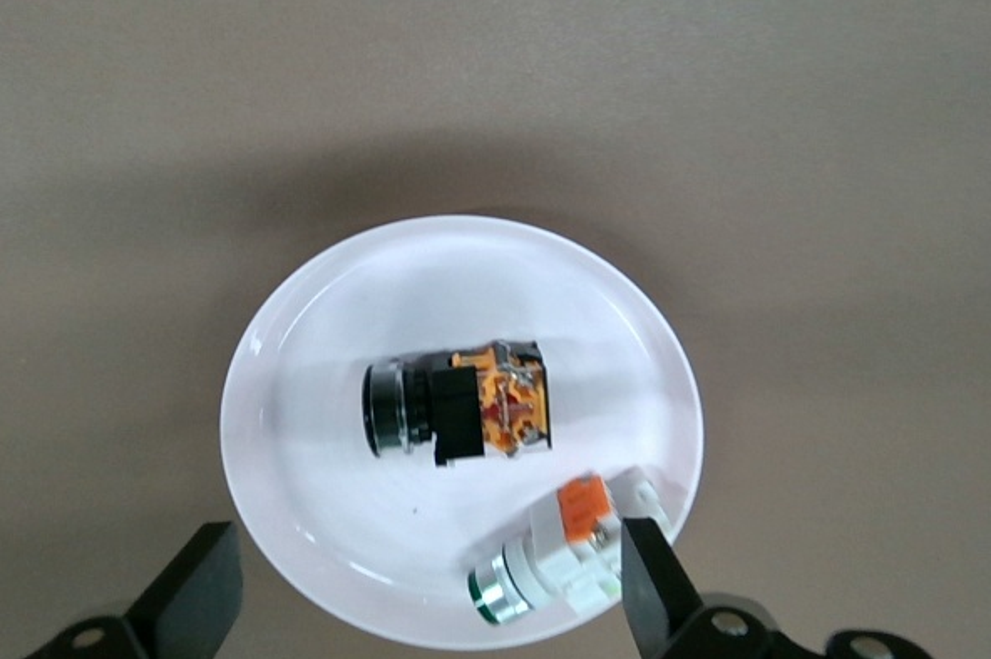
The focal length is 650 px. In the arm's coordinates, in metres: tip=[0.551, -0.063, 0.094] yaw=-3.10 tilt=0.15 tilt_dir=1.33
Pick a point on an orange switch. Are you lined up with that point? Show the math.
Orange switch: pixel (457, 405)
Going straight down, the gripper lands at: (447, 414)
Error right in the picture ≈ 0.004 m
Error up in the picture ≈ 0.003 m
Picture right, in the arm's axes = (cos(yaw), sin(yaw)) = (cos(-3.10), sin(-3.10)) = (-0.999, -0.042)
Picture up, in the arm's axes = (-sin(yaw), cos(yaw)) = (0.042, -0.999)
Move = error right · picture right + error up · picture up = 0.004 · (-0.999, -0.042) + 0.003 · (0.042, -0.999) = (-0.004, -0.003) m
Goal = tip + move = (0.551, -0.063) + (-0.004, -0.003) = (0.547, -0.066) m
Distance to move = √((-0.004)² + (-0.003)²) = 0.005 m
Lined up (within 0.02 m)? 0.005 < 0.02, so yes
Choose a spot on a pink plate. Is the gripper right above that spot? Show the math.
Pink plate: pixel (318, 343)
Going straight down, the gripper lands at: (447, 414)
Error right in the picture ≈ -0.051 m
Error up in the picture ≈ 0.016 m
Picture right, in the arm's axes = (cos(yaw), sin(yaw)) = (cos(-3.10), sin(-3.10)) = (-0.999, -0.042)
Picture up, in the arm's axes = (-sin(yaw), cos(yaw)) = (0.042, -0.999)
Move = error right · picture right + error up · picture up = -0.051 · (-0.999, -0.042) + 0.016 · (0.042, -0.999) = (0.052, -0.014) m
Goal = tip + move = (0.551, -0.063) + (0.052, -0.014) = (0.603, -0.077) m
Distance to move = √(0.052² + (-0.014)²) = 0.054 m
Lined up (within 0.02 m)? 0.054 ≥ 0.02, so no
